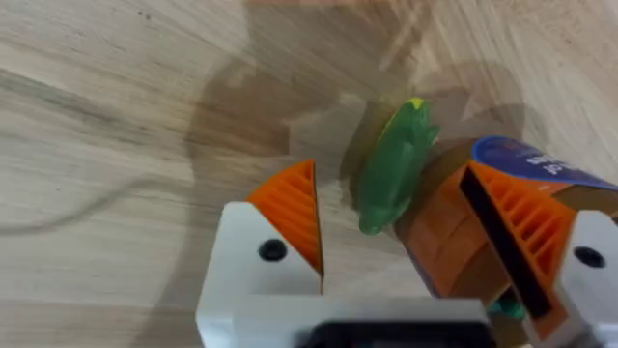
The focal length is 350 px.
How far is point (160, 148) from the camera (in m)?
0.181
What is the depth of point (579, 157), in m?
0.324
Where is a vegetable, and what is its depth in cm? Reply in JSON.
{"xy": [392, 174], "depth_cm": 21.5}
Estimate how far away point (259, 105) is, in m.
0.185
